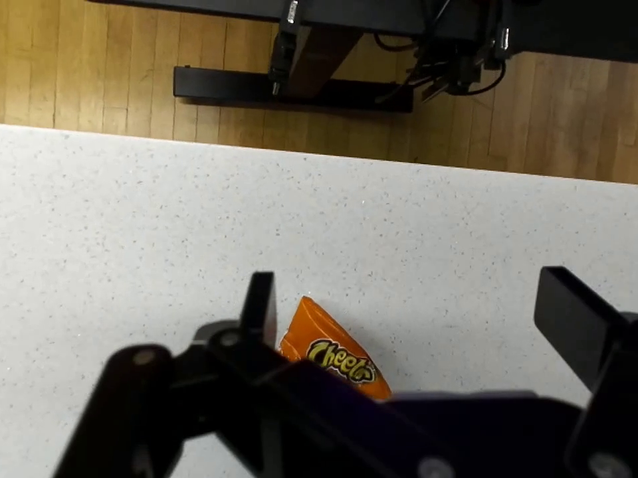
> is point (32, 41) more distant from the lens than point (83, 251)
yes
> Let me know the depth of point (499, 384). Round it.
51 centimeters
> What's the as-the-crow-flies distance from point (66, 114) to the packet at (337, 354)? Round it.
112 centimeters
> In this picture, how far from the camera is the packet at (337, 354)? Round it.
43 centimeters
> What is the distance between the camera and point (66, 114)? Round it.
123 centimeters
